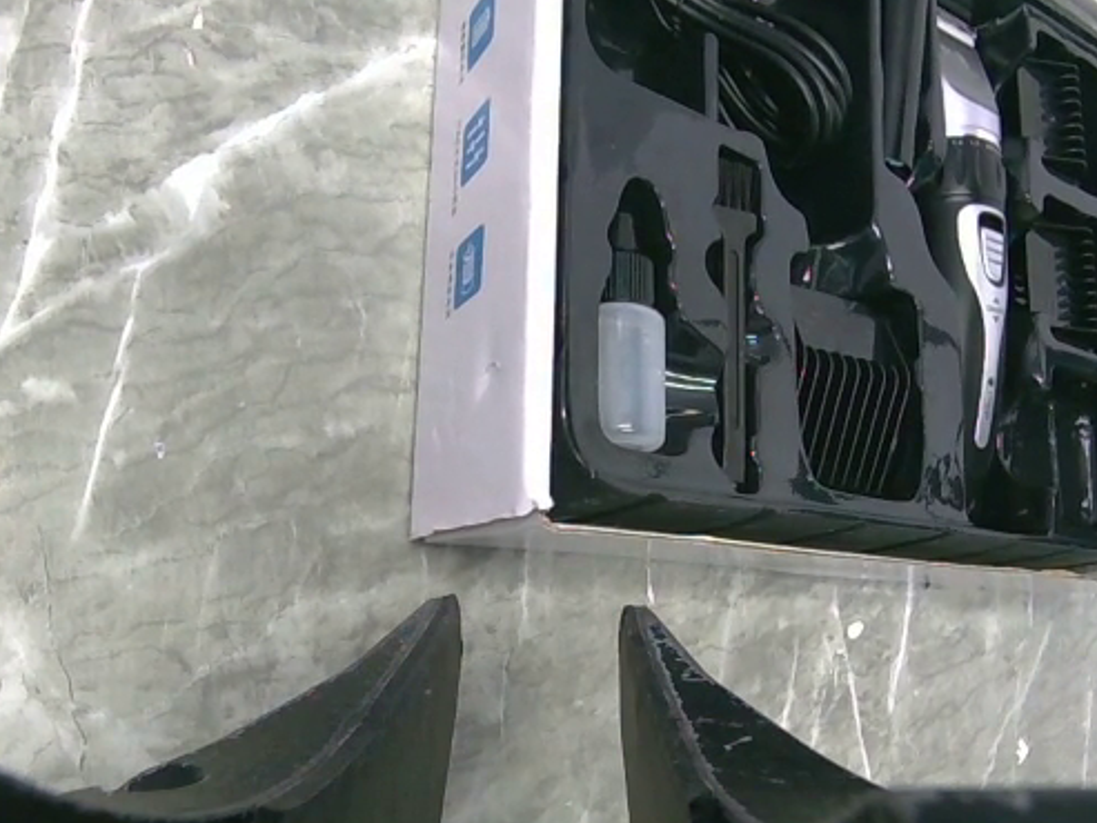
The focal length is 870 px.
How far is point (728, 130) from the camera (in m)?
0.21
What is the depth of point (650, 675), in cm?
10.8
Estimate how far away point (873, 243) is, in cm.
24.2
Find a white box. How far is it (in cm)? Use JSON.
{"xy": [490, 290], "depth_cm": 18.1}
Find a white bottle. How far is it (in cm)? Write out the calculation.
Location: (628, 325)
Endpoints: (631, 303), (631, 448)
Apparent size = 448 - 303 = 145 px
Real size ≈ 3.2 cm
Distance = focal length · real size / apparent size = 870 · 3.2 / 145 = 19.2 cm
